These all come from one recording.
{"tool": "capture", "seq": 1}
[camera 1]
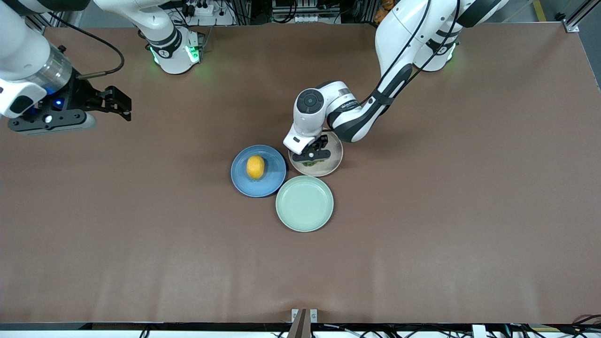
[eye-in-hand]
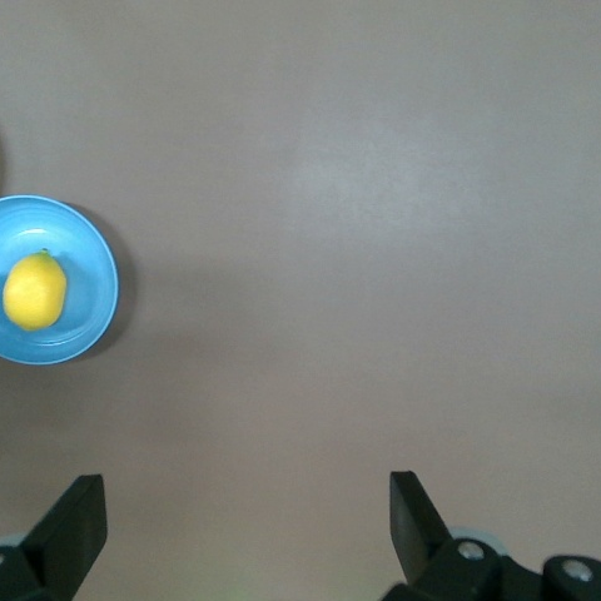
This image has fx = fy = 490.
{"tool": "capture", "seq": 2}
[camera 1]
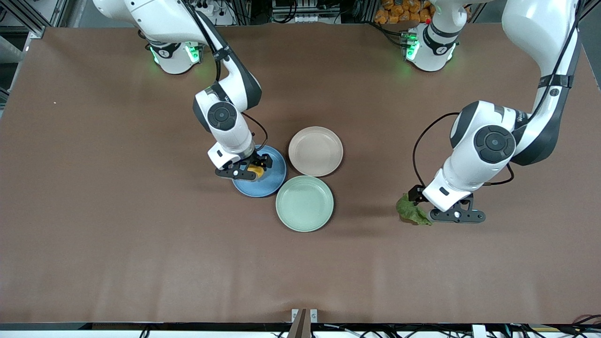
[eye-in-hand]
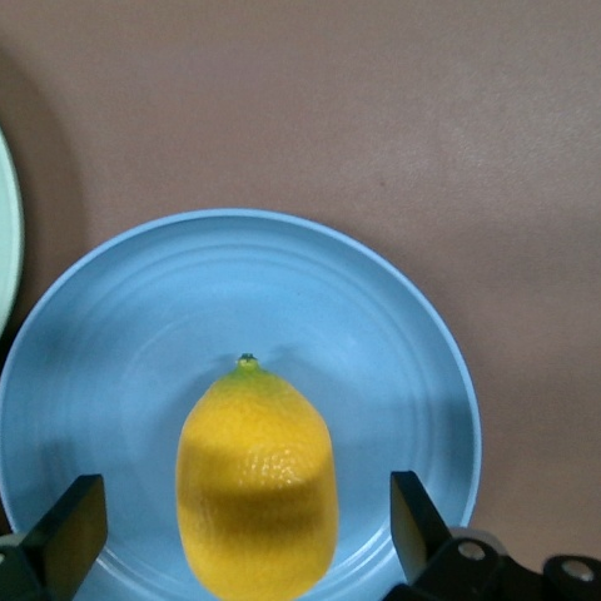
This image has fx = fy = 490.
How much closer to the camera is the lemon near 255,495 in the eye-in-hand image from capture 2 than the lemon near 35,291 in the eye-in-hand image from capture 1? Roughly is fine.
367 mm.

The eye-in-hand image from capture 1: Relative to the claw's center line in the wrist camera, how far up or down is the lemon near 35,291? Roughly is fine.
Up: 29 mm.

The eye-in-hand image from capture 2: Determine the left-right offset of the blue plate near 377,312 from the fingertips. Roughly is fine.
Right: 50 mm.

